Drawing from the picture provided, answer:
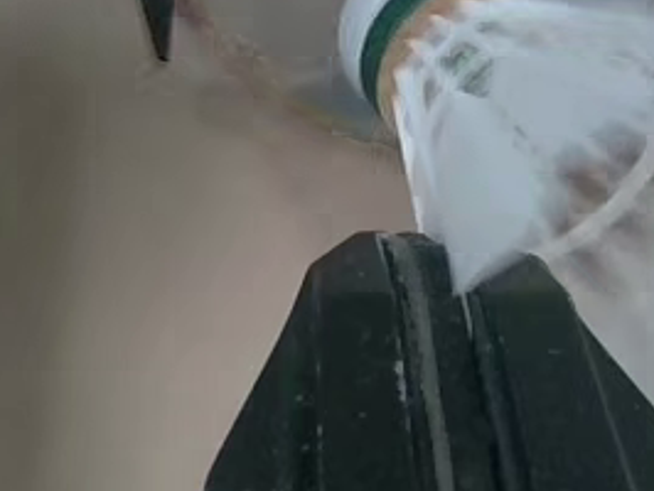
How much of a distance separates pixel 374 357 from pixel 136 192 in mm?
154

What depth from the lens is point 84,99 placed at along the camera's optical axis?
0.229 m

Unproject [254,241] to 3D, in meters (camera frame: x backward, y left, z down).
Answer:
(-0.210, 0.016, -0.001)

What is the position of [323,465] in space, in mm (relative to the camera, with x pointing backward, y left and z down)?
(-61, 0, 14)

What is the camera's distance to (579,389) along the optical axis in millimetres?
65

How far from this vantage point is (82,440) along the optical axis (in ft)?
0.570

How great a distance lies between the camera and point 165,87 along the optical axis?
236 millimetres

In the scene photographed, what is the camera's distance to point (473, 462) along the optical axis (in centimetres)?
6.2

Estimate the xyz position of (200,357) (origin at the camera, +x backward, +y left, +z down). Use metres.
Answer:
(-0.189, 0.025, 0.022)

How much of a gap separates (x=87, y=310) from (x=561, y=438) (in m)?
0.144

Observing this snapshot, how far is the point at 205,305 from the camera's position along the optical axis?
19.8cm

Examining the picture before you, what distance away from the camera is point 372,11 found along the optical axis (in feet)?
0.456

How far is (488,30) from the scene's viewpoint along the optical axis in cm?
11.9

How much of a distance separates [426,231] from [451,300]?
0.65 inches

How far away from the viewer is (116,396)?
18.0 cm

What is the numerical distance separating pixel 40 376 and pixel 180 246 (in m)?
0.041
